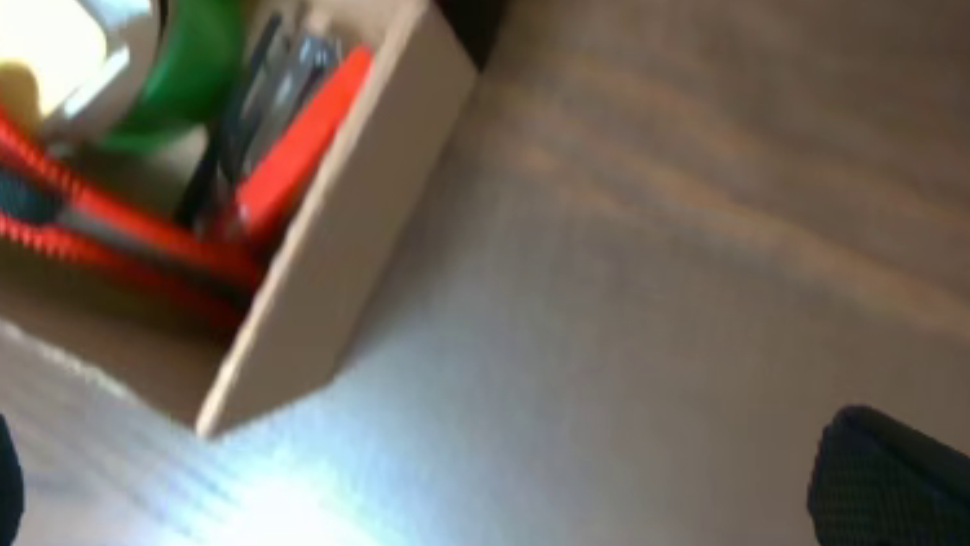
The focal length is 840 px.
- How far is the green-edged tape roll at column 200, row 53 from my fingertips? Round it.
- Roughly 9 in.
